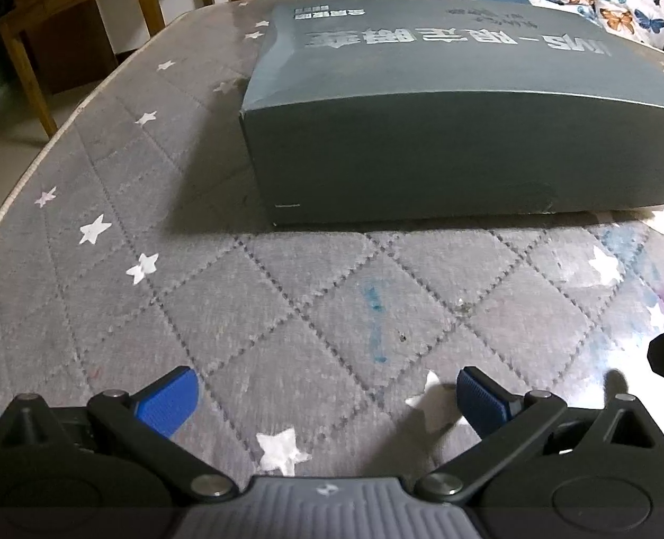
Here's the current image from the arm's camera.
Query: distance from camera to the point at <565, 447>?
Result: Approximately 8.2 cm.
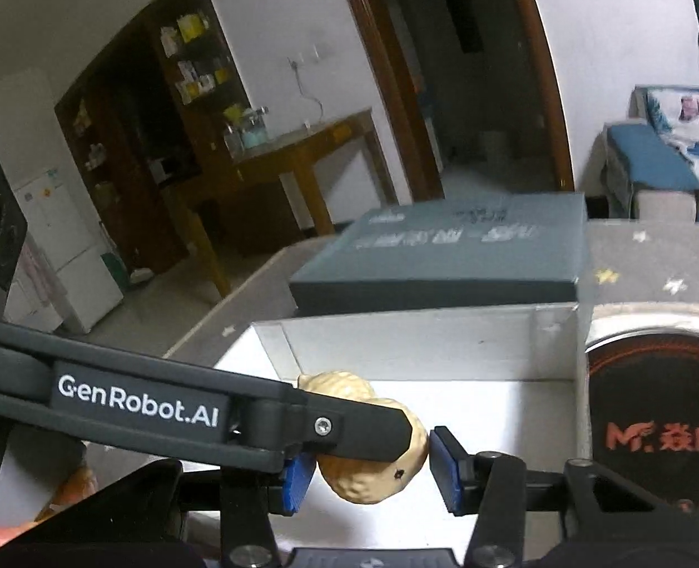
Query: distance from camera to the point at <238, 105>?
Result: Approximately 231.3 cm.
